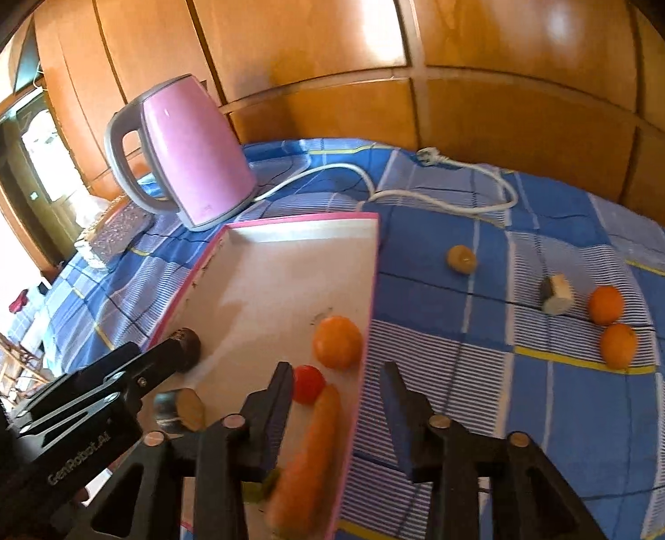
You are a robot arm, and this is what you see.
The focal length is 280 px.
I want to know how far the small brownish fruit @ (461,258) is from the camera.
Approximately 226 millimetres
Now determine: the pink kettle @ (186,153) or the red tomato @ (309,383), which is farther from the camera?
The pink kettle
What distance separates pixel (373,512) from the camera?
Approximately 112 millimetres
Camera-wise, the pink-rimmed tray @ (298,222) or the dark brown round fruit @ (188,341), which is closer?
The dark brown round fruit
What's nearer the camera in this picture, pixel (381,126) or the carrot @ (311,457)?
The carrot @ (311,457)
